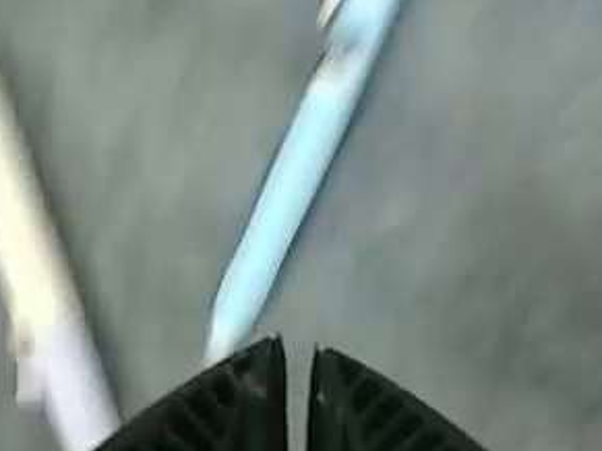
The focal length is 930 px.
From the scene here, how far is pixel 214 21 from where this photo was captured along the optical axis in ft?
0.693

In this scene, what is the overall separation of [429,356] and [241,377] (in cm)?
11.0

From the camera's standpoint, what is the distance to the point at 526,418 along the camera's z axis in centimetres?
22.7

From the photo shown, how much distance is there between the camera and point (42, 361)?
8.43 inches

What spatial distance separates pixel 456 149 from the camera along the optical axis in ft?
0.719

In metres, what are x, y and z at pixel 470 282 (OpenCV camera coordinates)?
(0.041, 0.014, 0.223)

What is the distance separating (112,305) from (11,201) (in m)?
0.032

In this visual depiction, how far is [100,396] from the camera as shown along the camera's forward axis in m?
0.219

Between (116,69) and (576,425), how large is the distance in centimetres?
13.9

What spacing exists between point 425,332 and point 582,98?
6.8cm

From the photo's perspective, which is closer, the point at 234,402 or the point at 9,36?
the point at 234,402

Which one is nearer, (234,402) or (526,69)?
(234,402)

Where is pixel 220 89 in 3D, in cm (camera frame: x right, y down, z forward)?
(-1.8, -3.1, 21.3)

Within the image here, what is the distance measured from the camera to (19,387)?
8.59 inches

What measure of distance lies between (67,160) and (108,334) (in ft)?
0.133

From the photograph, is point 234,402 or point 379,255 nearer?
point 234,402

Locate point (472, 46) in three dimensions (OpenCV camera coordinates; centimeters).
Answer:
(4.0, -4.2, 21.7)

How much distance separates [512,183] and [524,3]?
43mm

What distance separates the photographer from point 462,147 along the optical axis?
0.219 m

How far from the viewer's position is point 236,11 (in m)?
0.211

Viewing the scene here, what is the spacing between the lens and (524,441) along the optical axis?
228 mm
